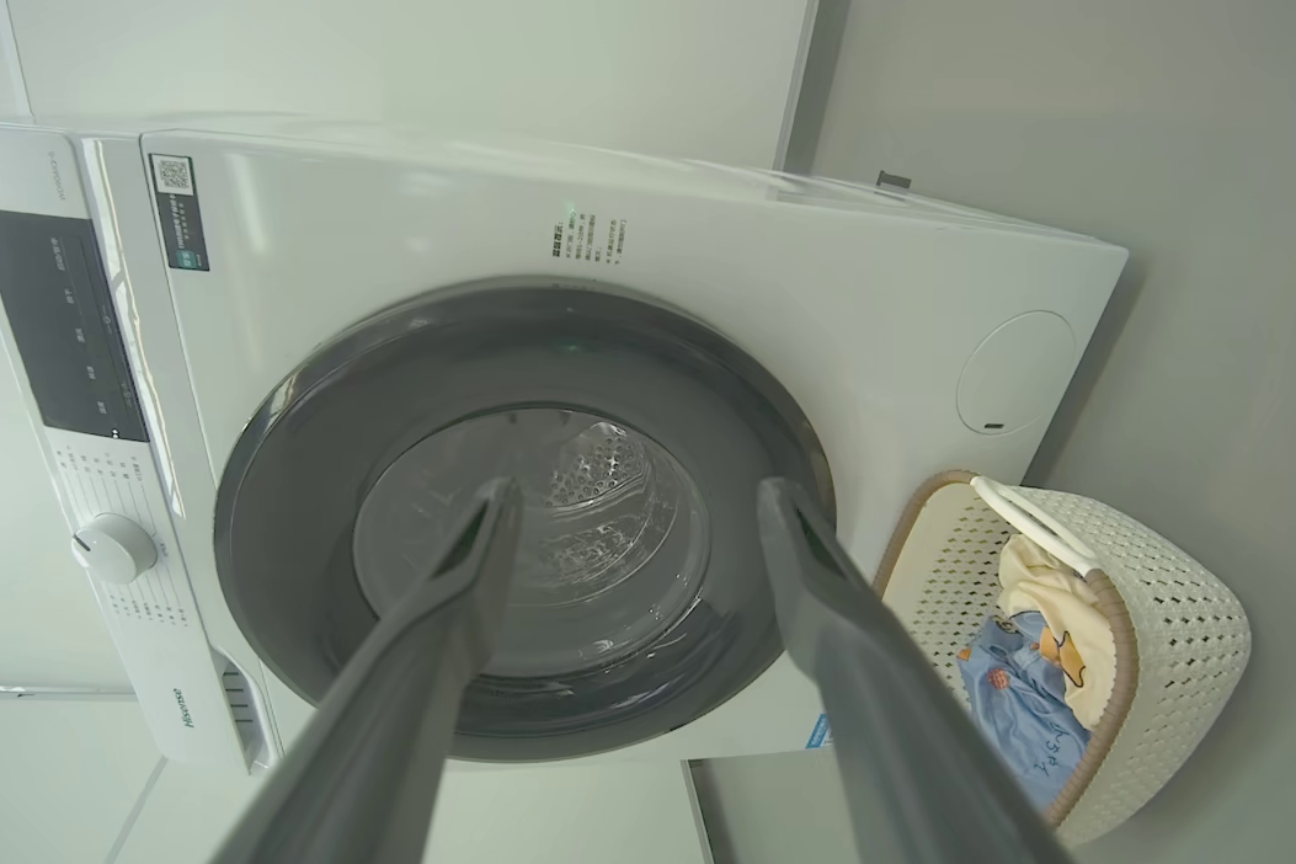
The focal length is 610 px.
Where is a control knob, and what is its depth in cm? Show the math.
Pixel: (115, 548)
Edge pixels: (92, 520), (137, 577)
Apparent size = √((137 − 92)² + (577 − 520)²) = 73 px
Real size ≈ 5.2 cm
Depth = focal length × real size / apparent size = 610 × 5.2 / 73 = 43.5 cm
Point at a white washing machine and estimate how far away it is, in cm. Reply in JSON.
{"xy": [815, 309], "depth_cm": 42.4}
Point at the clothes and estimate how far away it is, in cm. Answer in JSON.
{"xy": [1030, 666], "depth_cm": 45.4}
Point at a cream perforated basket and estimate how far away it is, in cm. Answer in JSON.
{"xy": [1172, 603], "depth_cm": 34.2}
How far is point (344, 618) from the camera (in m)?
0.49
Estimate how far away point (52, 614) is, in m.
1.27
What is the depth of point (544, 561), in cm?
56.1
